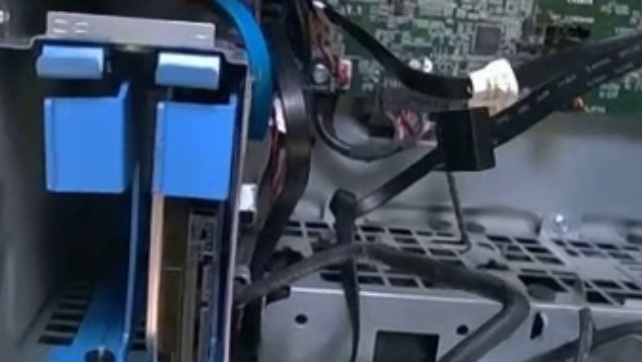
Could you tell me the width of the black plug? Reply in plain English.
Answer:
Approximately 0.012 m.
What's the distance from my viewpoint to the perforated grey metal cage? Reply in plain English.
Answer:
0.297 m.
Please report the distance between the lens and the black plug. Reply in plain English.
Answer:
Somewhere near 0.163 m.
